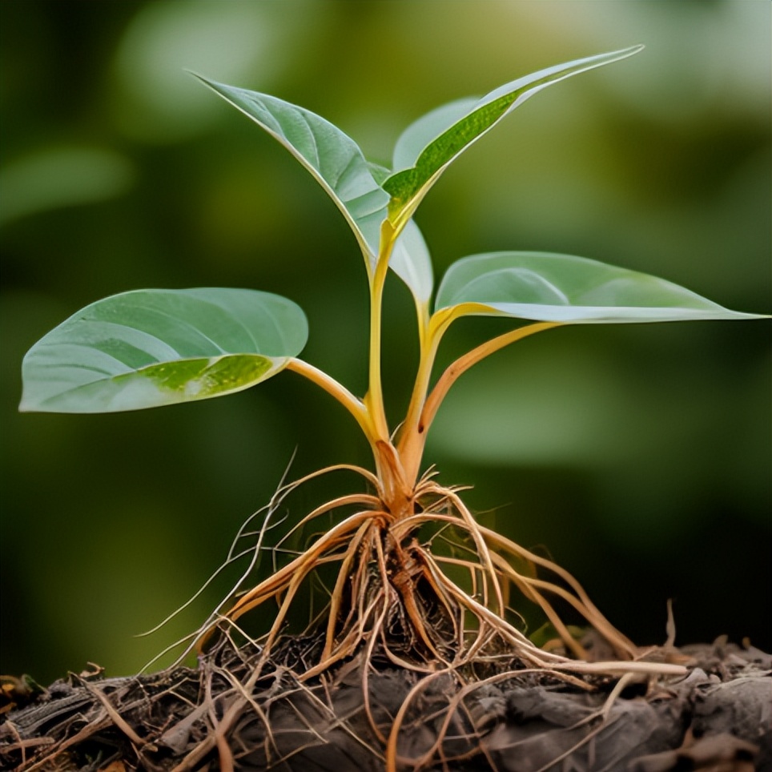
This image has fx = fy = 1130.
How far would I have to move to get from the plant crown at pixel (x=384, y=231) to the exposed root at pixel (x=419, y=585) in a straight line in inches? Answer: 2.8
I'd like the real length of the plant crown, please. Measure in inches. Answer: 5.7
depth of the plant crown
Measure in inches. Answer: 8.7
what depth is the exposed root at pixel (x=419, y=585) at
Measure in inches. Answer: 9.0
